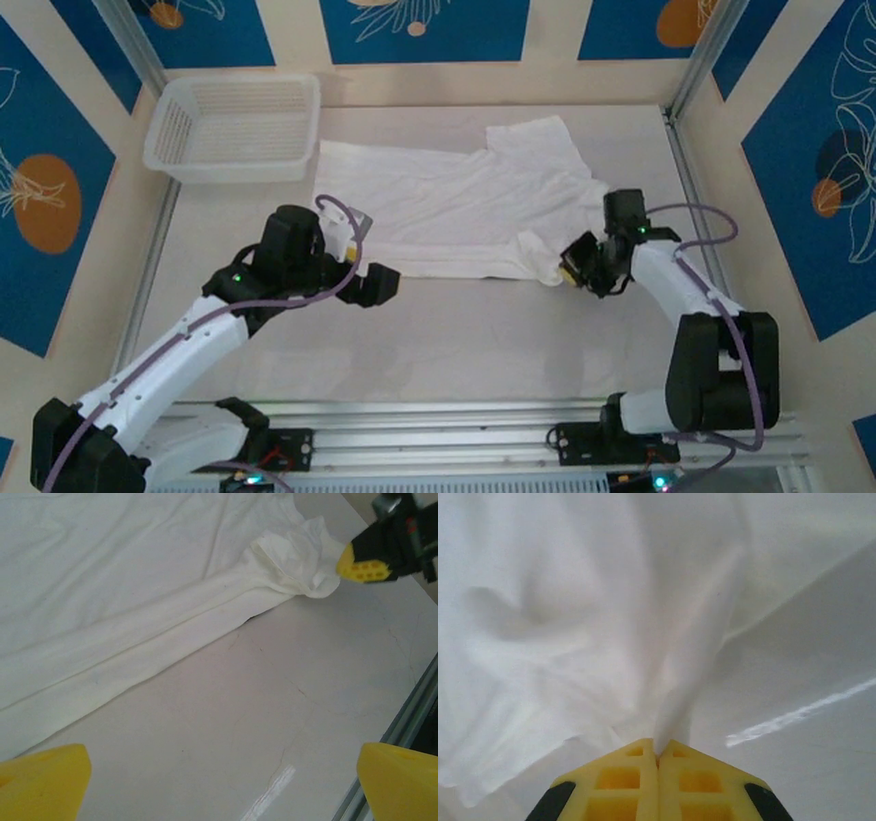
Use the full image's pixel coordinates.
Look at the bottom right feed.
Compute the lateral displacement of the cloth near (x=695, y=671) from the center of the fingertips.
Right by 18 millimeters

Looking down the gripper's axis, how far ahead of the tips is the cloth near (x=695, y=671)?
51 millimeters

